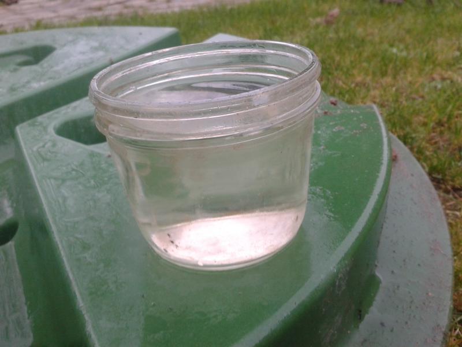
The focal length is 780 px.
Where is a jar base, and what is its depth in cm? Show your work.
Position in the image: (226, 238)
Edges: (153, 248), (299, 226)
Size in the image = sqrt((299 - 153)**2 + (248 - 226)**2) = 148 px
True size ~ 6.1 cm
Distance from the camera = focal length * true size / size in the image = 780 * 6.1 / 148 = 32.1 cm
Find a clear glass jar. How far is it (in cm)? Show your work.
Position in the image: (212, 147)
Edges: (193, 44), (235, 266)
Size in the image = sqrt((235 - 193)**2 + (266 - 44)**2) = 226 px
True size ~ 9.2 cm
Distance from the camera = focal length * true size / size in the image = 780 * 9.2 / 226 = 31.8 cm
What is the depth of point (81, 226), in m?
0.379
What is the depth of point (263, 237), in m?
0.325
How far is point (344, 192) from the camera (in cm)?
38.9
